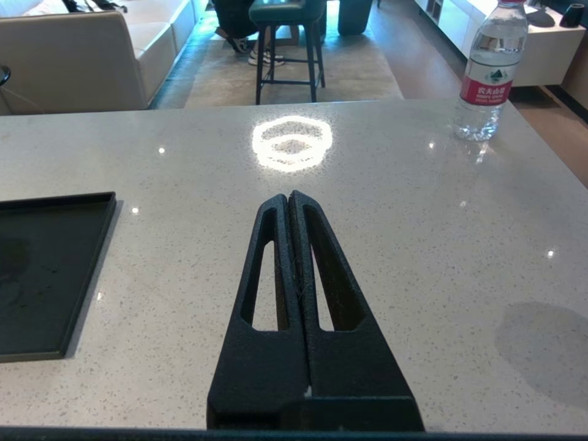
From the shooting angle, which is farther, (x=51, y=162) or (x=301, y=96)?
(x=301, y=96)

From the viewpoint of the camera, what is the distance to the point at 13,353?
33.9 cm

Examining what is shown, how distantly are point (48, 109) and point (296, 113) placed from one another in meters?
2.00

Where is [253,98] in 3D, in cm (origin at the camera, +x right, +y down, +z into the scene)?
(-25.8, -74.4, 239.7)

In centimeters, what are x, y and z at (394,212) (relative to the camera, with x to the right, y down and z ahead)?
(12.3, -1.0, 50.6)

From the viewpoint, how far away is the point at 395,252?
0.46 metres

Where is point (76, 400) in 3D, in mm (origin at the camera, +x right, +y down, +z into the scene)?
(-189, 156, 322)

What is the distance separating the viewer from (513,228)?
1.599 ft

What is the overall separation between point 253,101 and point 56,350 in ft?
7.17

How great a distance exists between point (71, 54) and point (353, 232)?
2.01m

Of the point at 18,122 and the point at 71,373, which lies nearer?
the point at 71,373

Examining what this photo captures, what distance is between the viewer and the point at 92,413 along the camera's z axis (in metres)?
0.31

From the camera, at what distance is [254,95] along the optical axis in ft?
8.00

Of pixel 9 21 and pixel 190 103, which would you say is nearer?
pixel 9 21

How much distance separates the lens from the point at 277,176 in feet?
1.85

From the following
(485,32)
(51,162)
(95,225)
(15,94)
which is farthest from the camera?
(15,94)

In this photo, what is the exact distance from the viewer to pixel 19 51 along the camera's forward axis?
1.85m

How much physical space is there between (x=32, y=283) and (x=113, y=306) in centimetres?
10.9

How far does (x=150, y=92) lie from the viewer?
2083 mm

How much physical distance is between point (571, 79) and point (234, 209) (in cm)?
264.8

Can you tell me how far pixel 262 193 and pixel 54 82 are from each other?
2017 mm

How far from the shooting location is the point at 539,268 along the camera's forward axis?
0.44 metres

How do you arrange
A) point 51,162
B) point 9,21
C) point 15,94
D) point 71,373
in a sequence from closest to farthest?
point 71,373, point 51,162, point 9,21, point 15,94
